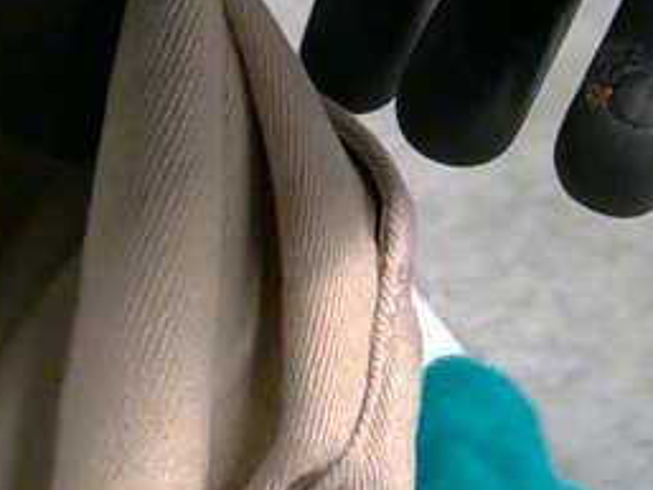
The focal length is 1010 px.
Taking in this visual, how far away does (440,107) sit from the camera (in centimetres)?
13.6

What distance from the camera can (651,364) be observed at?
2.353 feet

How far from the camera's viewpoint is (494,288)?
0.73 meters

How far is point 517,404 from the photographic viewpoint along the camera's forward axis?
1.297 feet

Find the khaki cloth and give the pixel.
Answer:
[179, 427]

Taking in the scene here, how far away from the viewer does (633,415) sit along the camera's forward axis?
73.3 centimetres
